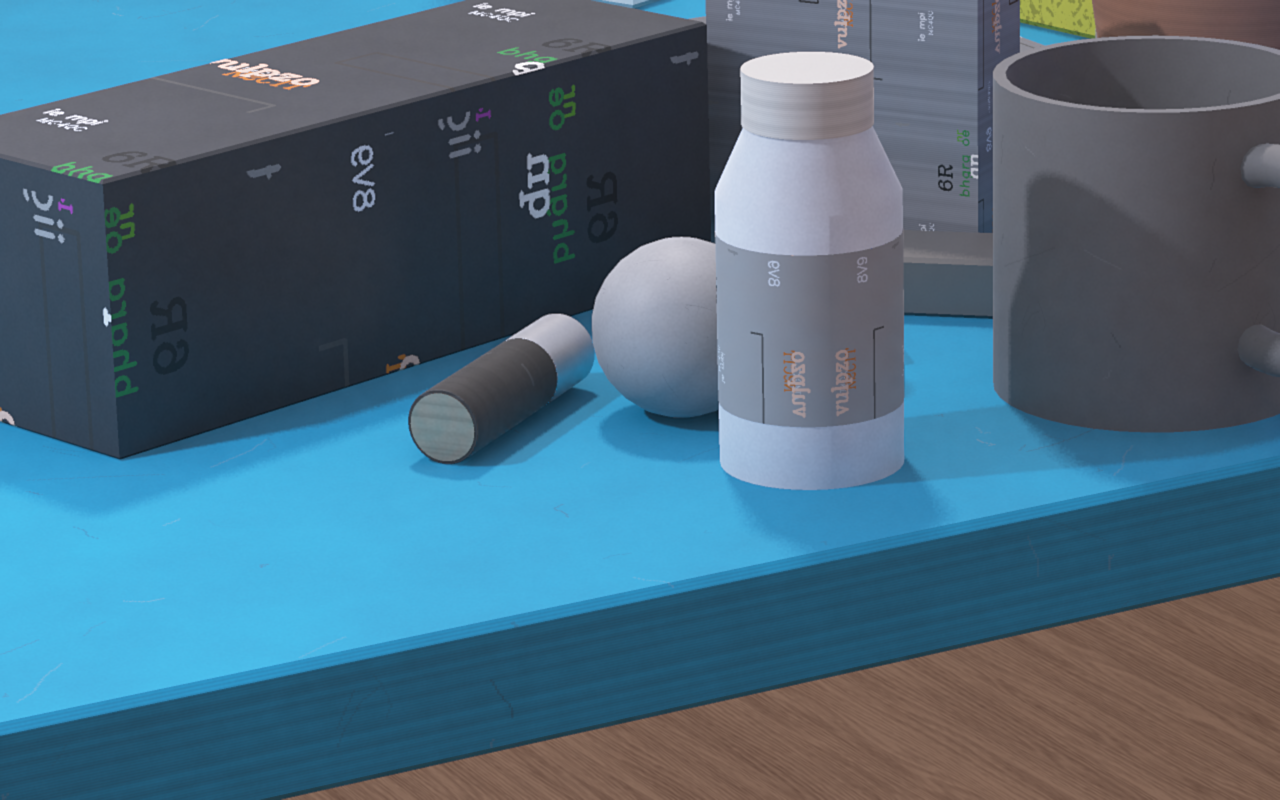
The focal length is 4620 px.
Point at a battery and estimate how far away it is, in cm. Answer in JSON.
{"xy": [500, 389], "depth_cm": 108.2}
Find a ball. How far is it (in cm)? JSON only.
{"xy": [661, 327], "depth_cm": 108.1}
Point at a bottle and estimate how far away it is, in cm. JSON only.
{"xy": [809, 281], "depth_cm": 103.7}
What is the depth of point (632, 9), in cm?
121.6
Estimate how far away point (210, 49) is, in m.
1.479
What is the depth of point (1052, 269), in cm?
108.4
